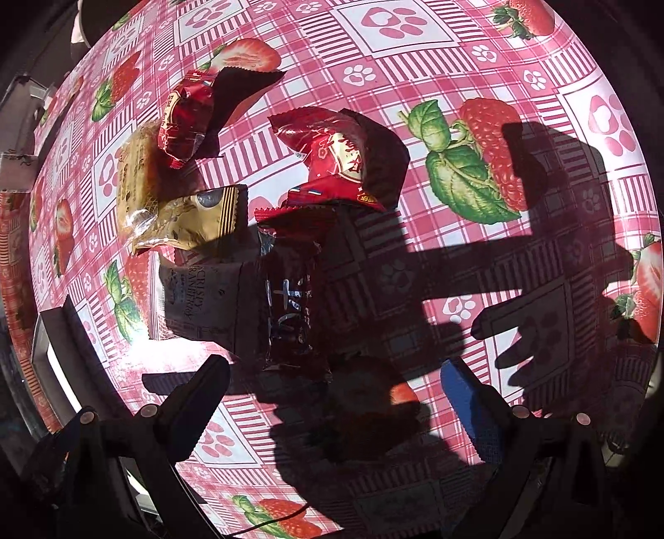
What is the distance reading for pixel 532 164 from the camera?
0.13 m

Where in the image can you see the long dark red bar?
(290, 298)

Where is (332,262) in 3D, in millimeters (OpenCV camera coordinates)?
(-1, -14, 153)

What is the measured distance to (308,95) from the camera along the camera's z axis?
0.443 ft

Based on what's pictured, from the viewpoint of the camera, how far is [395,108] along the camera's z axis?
131mm

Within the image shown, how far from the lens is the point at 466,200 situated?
13.8 cm

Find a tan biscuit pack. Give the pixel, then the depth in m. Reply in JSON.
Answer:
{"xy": [133, 182], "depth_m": 0.128}

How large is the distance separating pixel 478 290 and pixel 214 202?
17.9cm

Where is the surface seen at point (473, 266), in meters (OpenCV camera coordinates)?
(0.088, -0.012, 0.144)

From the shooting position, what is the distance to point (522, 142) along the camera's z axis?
0.12 meters

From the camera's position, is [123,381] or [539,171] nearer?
[539,171]

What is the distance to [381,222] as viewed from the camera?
0.479 feet

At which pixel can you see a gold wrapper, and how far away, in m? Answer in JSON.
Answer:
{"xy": [195, 224], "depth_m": 0.144}

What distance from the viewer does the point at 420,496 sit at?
0.590ft

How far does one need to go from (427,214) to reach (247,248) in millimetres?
114

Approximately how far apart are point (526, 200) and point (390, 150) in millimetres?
101

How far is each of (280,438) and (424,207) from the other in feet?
0.67

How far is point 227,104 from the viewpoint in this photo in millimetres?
140

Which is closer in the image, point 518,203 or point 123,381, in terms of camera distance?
point 518,203
